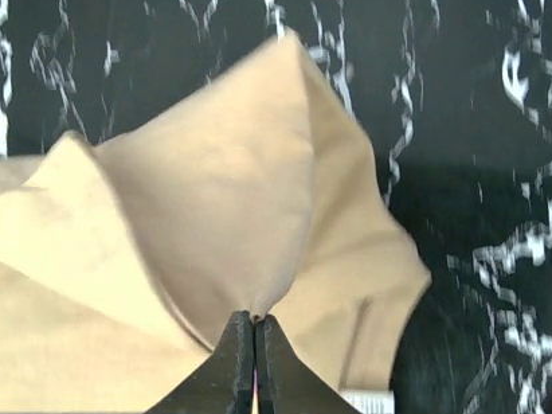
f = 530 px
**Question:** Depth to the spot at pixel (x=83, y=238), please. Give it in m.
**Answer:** ~0.20 m

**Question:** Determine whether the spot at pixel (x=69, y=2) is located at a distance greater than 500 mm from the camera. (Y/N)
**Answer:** N

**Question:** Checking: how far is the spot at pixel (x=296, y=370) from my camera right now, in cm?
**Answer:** ~10 cm

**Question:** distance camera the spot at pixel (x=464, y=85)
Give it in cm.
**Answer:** ~28 cm

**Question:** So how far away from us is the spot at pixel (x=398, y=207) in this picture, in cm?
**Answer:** ~28 cm

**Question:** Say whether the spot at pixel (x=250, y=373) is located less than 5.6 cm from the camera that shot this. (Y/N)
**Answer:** N

